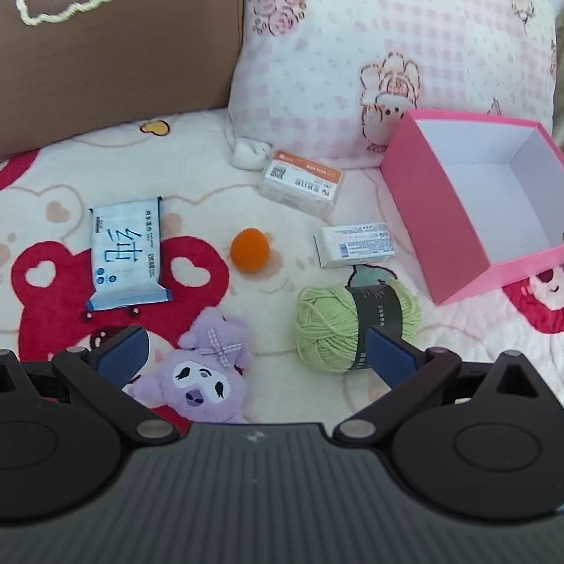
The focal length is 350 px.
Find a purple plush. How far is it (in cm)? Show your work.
Location: (216, 335)
Edges: (191, 324), (249, 350)
Span in the image = √((249 - 191)² + (350 - 324)²) = 64 px
True span ≈ 5.6 cm
Distance = focal length · true span / span in the image = 350 · 5.6 / 64 = 30.6 cm
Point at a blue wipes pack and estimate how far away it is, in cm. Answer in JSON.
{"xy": [126, 233], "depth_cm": 34.1}
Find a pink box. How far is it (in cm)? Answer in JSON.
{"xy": [493, 206], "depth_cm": 42.3}
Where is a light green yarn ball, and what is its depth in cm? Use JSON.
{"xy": [326, 321], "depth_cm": 26.8}
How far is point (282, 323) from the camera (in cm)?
33.3
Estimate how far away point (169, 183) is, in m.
0.391
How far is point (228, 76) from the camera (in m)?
0.409
